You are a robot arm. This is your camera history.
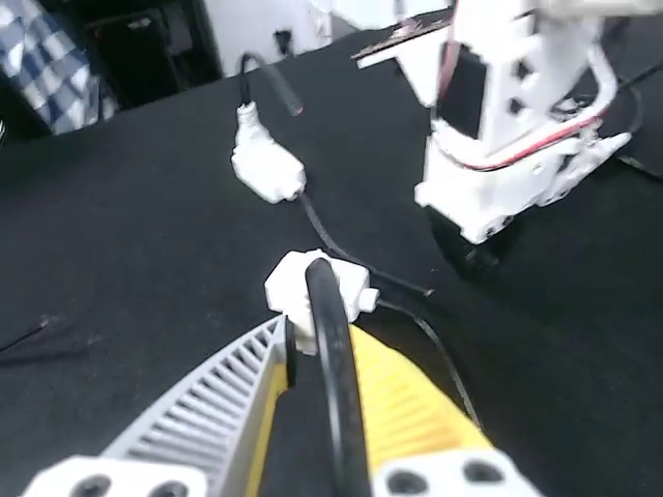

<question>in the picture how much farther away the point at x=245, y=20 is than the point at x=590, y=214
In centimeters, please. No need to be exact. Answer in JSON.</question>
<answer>{"value_cm": 120}</answer>
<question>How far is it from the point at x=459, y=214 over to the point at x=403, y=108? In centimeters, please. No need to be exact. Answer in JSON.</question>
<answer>{"value_cm": 20}</answer>
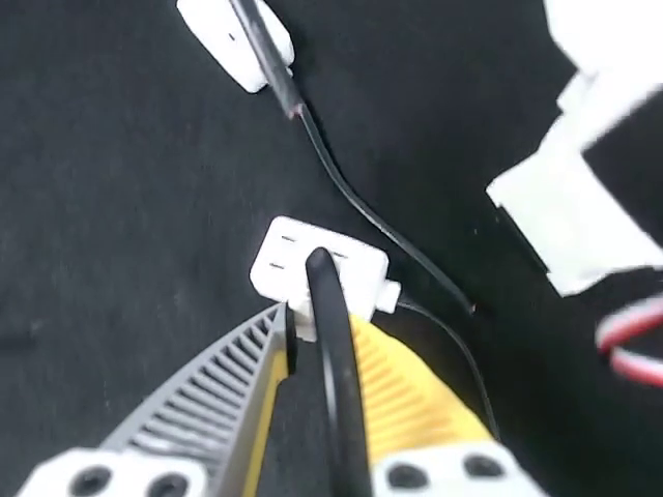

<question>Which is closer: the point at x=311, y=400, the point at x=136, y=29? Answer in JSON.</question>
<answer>{"value": "point at x=311, y=400"}</answer>
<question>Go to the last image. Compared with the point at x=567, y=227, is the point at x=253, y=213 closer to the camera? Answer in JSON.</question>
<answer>{"value": false}</answer>
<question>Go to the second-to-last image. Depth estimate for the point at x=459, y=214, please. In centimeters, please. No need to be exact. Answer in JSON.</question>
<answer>{"value_cm": 20}</answer>
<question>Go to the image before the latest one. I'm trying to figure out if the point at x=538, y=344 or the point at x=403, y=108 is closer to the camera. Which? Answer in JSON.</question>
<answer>{"value": "point at x=538, y=344"}</answer>
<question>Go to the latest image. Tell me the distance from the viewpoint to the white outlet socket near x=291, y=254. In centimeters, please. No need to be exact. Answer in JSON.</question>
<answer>{"value_cm": 18}</answer>
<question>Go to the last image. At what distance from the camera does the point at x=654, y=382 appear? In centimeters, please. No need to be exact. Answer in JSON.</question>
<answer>{"value_cm": 18}</answer>
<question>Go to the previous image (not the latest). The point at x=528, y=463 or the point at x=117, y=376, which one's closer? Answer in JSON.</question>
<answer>{"value": "point at x=528, y=463"}</answer>
